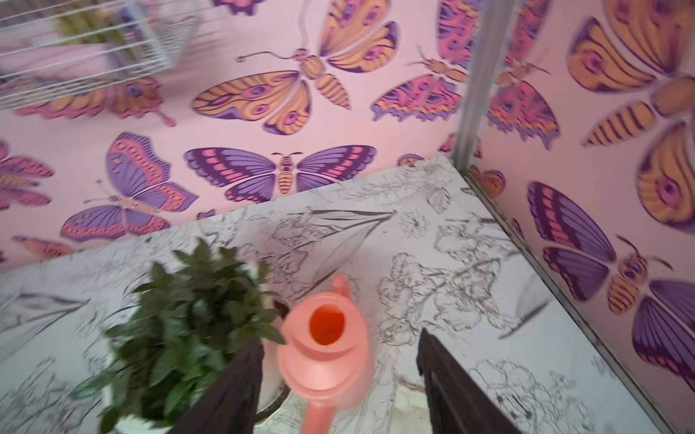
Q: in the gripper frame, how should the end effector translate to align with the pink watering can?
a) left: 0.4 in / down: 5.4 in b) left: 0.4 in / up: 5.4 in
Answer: a) left: 0.4 in / down: 5.4 in
